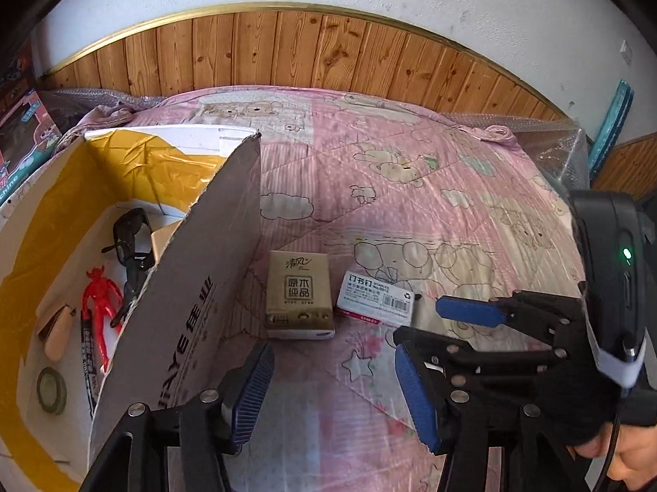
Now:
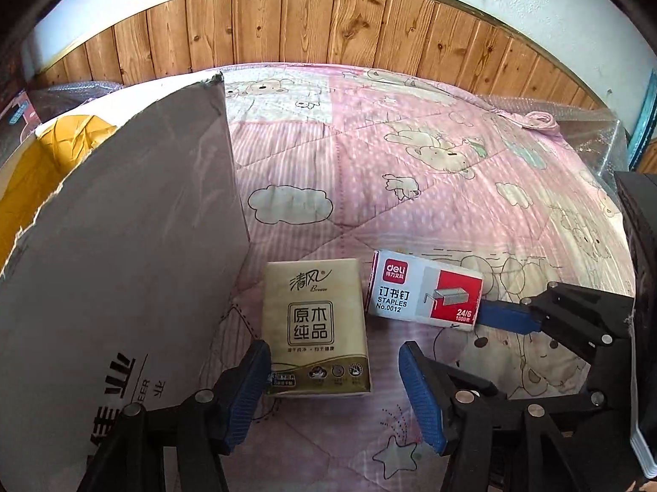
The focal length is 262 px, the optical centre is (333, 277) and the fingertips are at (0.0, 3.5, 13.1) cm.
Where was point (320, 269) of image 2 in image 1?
[305, 257]
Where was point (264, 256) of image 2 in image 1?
[269, 239]
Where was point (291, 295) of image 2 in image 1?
[286, 270]
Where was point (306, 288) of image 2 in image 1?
[296, 267]
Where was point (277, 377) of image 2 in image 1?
[276, 318]
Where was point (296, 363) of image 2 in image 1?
[289, 309]
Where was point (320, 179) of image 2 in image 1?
[304, 189]
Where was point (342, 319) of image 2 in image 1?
[318, 287]
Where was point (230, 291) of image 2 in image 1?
[249, 262]
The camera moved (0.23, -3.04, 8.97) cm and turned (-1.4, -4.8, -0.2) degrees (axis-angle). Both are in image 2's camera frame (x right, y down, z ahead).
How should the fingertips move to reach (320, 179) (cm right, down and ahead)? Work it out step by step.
Same point in image 1: (304, 189)
Lens distortion: small
Corrected for the turn = (304, 189) rotated by (1.4, 4.8, 0.2) degrees = (326, 182)
Shift in x = 326 - 320 = 6 px, too small to triangulate
Depth ~ 21.2 cm
Right of the camera ~ -1.1 cm
Down from the camera ~ -8.3 cm
Offset = (right, down, depth) - fingertips = (-1.1, -8.3, 21.2) - (0.0, 3.5, 13.1) = (-1.1, -11.8, 8.1) cm
Between the fingers? no
